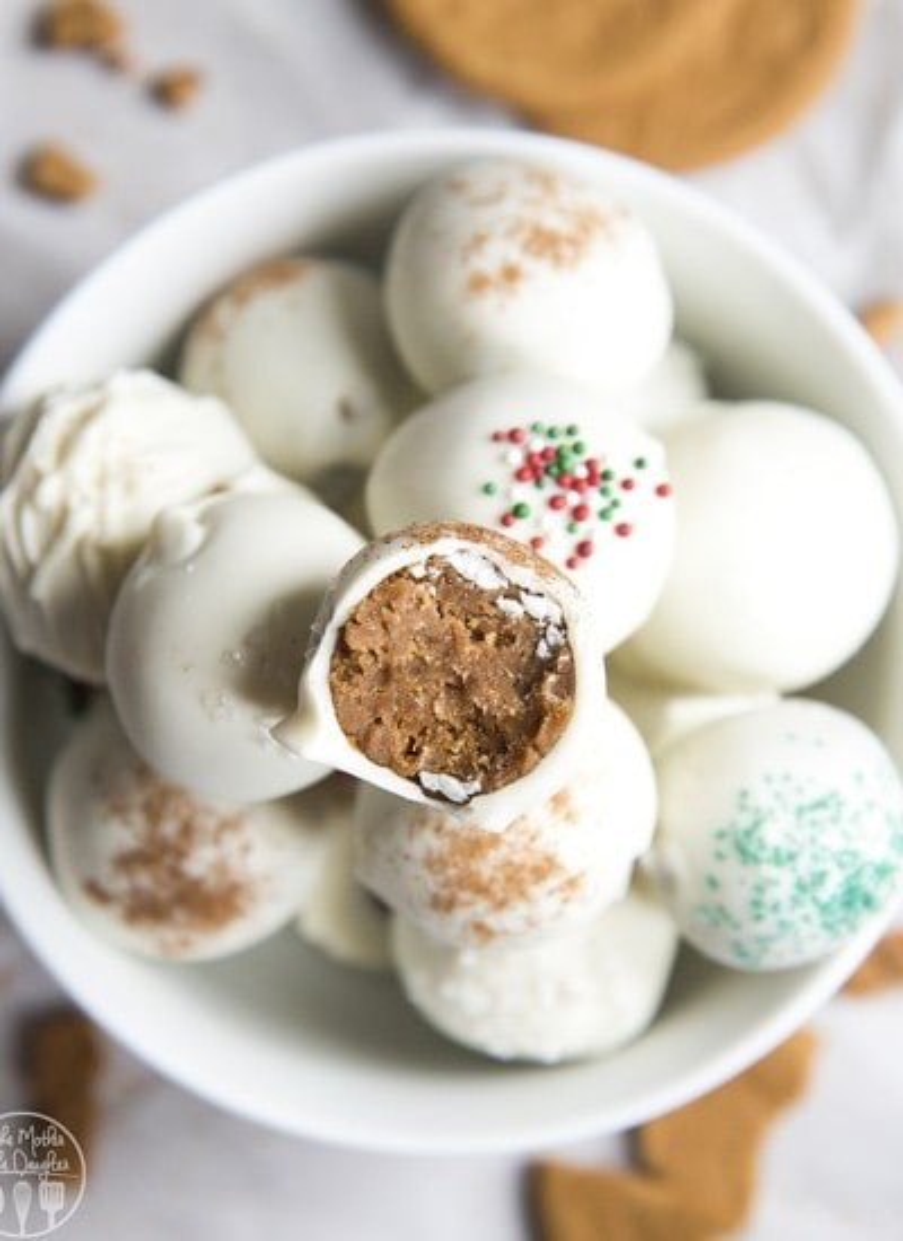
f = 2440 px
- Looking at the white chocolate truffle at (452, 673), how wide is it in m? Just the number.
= 0.030
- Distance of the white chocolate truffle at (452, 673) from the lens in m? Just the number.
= 0.246
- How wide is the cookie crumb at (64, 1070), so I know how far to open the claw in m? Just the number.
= 0.011
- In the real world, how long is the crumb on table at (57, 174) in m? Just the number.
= 0.011
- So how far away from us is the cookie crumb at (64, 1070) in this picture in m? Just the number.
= 0.351
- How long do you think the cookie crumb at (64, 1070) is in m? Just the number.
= 0.021
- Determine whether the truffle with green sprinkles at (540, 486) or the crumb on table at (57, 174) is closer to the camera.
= truffle with green sprinkles
